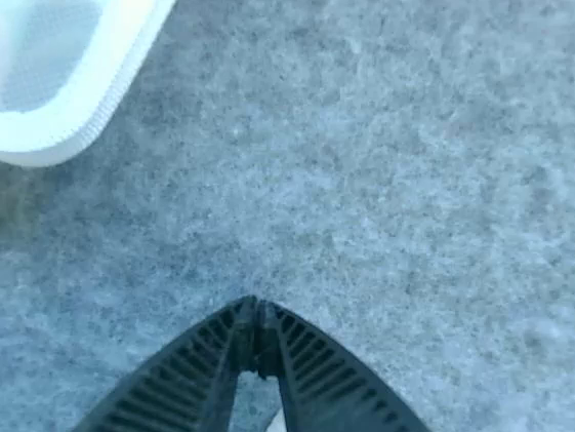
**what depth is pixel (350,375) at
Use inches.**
3.8 inches

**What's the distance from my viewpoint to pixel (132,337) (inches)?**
5.3 inches

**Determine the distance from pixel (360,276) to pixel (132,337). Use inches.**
2.7 inches

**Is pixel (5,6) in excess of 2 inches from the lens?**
yes

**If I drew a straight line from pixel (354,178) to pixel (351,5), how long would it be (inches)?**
2.3 inches

